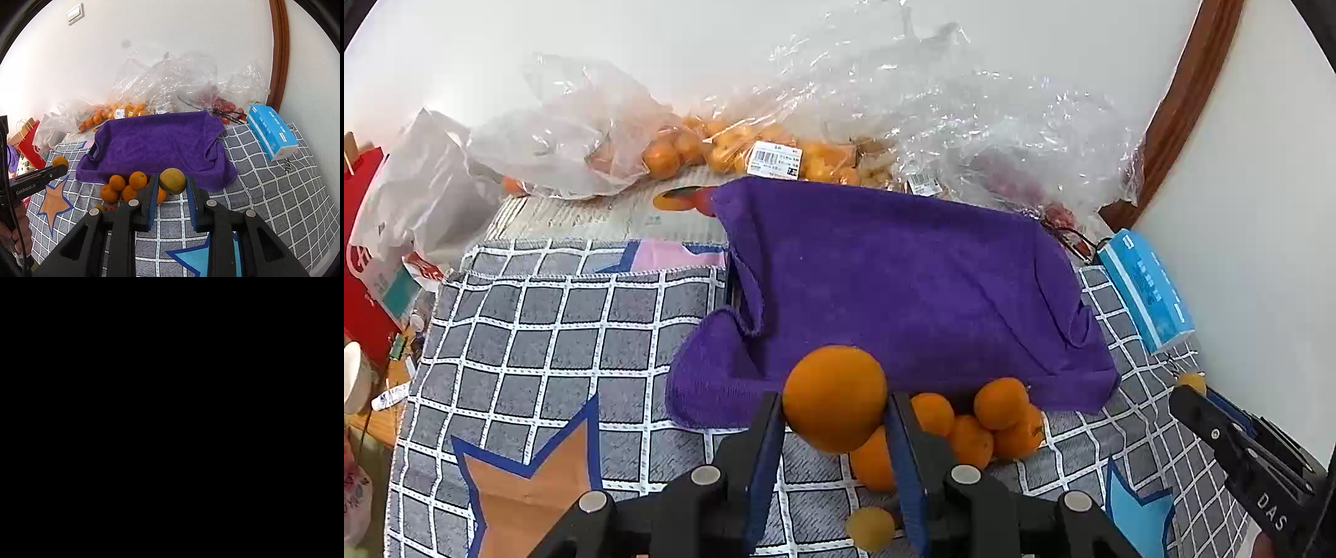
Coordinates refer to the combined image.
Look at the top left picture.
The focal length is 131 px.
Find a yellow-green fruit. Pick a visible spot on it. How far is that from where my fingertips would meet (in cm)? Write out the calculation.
Where the fingertips would meet: at (173, 181), depth ≈ 12.9 cm
Yellow-green fruit: at (172, 180), depth ≈ 11.3 cm
Ahead = object depth - fingertip depth = 11.3 - 12.9 = -1.6 cm
Right of the fingertips ≈ -0.1 cm
Down from the fingertips ≈ -0.5 cm
Straight-line distance = √(ahead² + right² + down²) = √((-1.6)² + (-0.1)² + (-0.5)²) = 1.7 cm
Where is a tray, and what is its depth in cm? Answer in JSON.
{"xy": [157, 140], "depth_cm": 34.7}
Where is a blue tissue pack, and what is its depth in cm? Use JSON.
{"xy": [272, 132], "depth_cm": 23.5}
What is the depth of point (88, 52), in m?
0.34
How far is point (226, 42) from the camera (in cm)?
33.5
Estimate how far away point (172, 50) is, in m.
0.37
